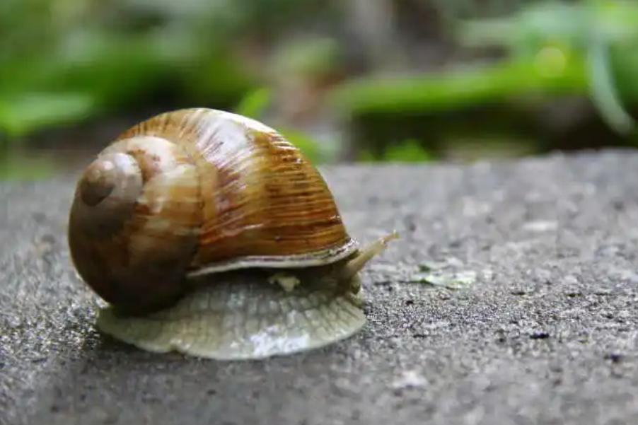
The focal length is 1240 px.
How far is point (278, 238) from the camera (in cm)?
16.7
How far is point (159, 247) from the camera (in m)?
0.165
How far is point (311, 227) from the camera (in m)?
0.169
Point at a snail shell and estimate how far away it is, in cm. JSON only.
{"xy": [216, 240], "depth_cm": 16.6}
